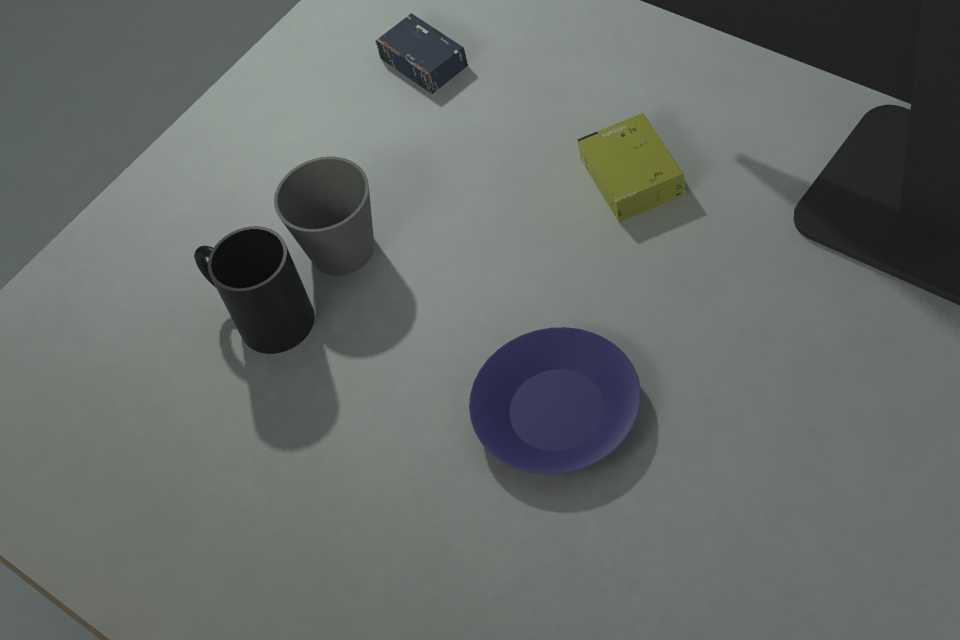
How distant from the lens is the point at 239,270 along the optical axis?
132.2cm

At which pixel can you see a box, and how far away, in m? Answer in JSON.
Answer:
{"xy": [421, 53], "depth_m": 1.477}

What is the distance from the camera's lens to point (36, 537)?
1.26m

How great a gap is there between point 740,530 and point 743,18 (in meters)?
0.43

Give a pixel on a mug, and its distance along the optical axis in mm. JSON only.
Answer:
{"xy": [267, 304], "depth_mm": 1271}

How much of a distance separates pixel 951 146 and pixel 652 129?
0.28 meters

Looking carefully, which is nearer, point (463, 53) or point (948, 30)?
point (948, 30)

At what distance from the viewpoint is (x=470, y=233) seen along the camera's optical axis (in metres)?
1.37

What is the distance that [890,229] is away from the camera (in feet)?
4.22

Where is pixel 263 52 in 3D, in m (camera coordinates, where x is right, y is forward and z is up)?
(-0.226, 1.554, 0.279)

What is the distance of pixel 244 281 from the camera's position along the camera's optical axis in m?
1.33

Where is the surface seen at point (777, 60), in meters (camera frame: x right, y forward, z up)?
(0.286, 1.432, 0.249)

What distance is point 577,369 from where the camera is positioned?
1.26 meters

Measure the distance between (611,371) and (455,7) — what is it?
494 mm

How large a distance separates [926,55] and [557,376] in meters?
0.39

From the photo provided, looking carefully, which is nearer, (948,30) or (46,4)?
(948,30)

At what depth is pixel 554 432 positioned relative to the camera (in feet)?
4.03

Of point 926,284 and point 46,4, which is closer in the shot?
point 926,284

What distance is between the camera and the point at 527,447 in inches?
48.15
